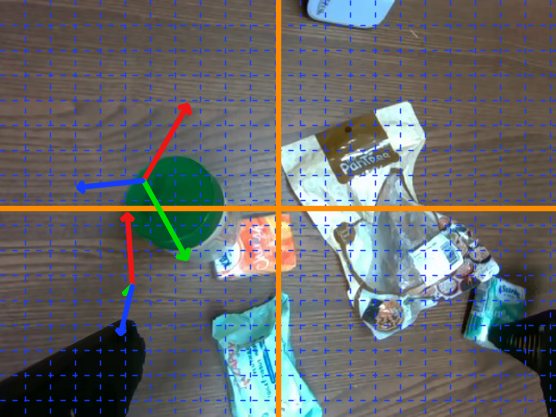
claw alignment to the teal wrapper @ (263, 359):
Left: 0.05 metres and down: 0.19 metres.
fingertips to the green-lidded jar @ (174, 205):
0.20 metres.
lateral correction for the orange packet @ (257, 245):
Left: 0.06 metres.
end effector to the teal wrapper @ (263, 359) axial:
0.17 metres.
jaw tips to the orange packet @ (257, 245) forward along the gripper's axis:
0.22 metres.
